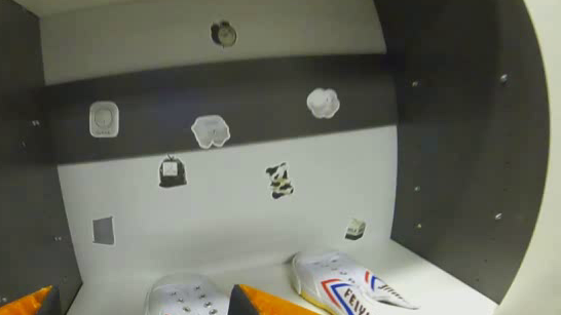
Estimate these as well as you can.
Give the depth of the surface at [164, 17] relative to the camera. Reply in plain English.
333 millimetres from the camera.
Give the depth of the surface at [20, 179] relative to the camera. Reply in plain English.
223 millimetres from the camera.
Give the depth of the surface at [117, 224] relative to the camera. Reply in plain English.
359 millimetres from the camera.
Give the depth of the surface at [67, 47] relative to the camera. Reply in plain English.
302 millimetres from the camera.
Give the depth of the surface at [68, 64] relative to the camera. Reply in plain English.
306 millimetres from the camera.
Give the depth of the surface at [159, 128] relative to the camera. Reply in plain English.
353 millimetres from the camera.
Under 710 millimetres from the camera, the surface at [90, 249]?
Yes
